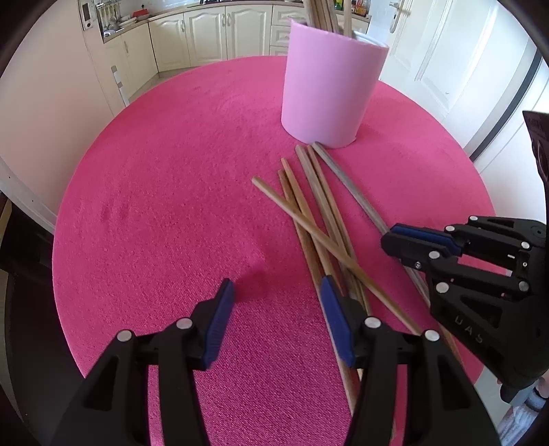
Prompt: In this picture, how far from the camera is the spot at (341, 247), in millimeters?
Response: The depth is 143 millimeters.

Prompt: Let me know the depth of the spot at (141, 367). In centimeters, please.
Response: The camera is 5.9 centimeters from the spot at (141, 367).

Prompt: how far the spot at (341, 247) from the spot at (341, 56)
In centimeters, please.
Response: About 14.1 centimeters.

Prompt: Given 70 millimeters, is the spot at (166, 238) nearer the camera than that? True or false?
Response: False

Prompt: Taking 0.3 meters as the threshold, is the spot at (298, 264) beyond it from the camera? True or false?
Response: False

